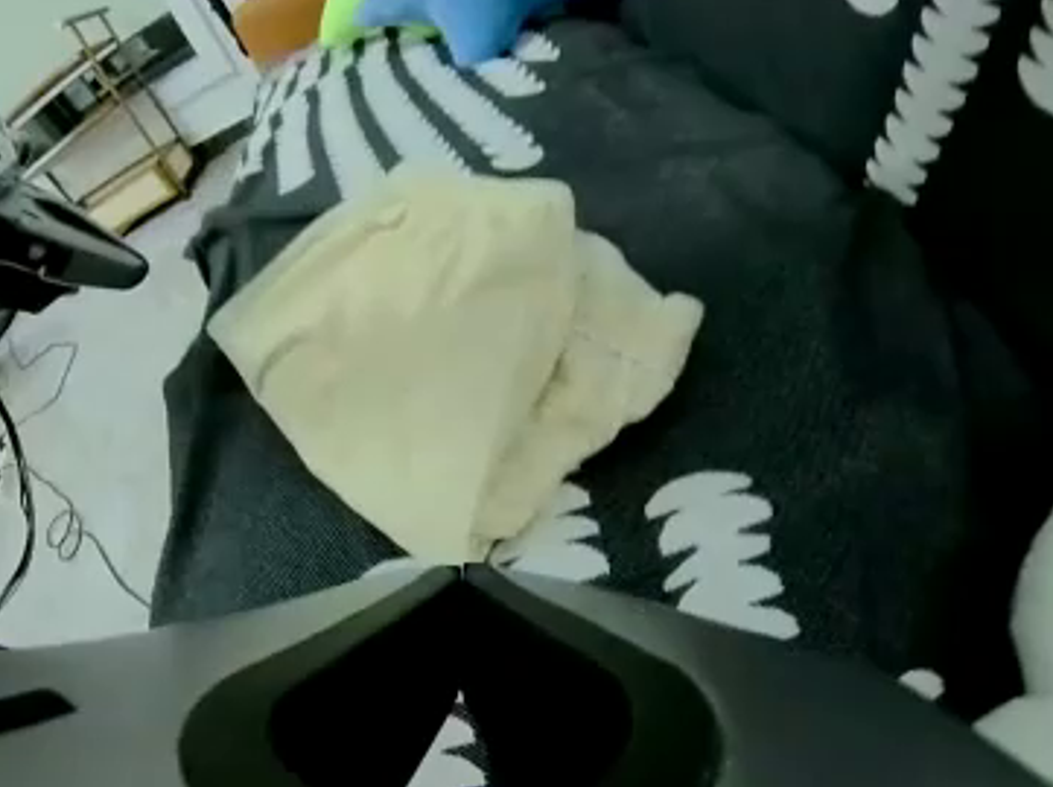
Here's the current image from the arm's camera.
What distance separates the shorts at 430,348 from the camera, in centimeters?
21.9 centimeters
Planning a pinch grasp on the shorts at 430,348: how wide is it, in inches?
7.3 inches
